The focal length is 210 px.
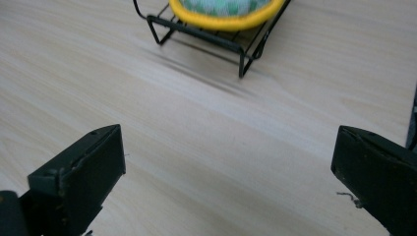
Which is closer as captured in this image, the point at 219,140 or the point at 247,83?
the point at 219,140

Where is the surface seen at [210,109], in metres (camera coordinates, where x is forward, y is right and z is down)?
(0.213, 0.003, -0.008)

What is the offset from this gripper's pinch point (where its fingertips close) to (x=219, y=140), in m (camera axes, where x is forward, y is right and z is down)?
(0.086, 0.002, 0.014)

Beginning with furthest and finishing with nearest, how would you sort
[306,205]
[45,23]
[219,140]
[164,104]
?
[45,23], [164,104], [219,140], [306,205]

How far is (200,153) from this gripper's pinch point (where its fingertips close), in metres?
0.087

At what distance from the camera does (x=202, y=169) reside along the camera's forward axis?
0.188 m

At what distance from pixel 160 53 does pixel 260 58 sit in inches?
4.50

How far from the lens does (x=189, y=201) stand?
177mm

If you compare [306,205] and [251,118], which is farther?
[251,118]

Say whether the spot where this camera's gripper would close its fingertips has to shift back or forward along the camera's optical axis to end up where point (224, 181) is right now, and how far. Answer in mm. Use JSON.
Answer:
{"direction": "forward", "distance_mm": 69}

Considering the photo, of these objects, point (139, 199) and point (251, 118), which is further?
point (251, 118)

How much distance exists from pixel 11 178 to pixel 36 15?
0.238 meters

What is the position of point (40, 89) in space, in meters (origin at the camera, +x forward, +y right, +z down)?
(0.245, -0.193, -0.033)

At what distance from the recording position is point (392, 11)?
24.6 cm

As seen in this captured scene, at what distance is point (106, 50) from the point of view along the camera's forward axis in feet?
0.858

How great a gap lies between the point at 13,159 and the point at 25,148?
0.55 inches

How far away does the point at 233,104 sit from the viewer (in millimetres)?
213

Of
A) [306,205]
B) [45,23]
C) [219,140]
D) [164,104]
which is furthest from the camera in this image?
[45,23]

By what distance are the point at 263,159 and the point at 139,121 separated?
0.409 ft

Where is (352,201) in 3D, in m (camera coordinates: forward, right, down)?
(0.166, 0.113, 0.066)

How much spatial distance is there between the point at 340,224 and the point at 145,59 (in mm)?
244

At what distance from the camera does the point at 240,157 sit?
18.9 cm

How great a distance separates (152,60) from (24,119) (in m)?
0.152

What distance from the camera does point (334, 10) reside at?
10.07 inches

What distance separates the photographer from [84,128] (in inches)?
8.54

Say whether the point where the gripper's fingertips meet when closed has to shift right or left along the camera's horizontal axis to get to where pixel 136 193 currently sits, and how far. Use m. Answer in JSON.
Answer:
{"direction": "left", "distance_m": 0.071}

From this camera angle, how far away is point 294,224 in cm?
16.3
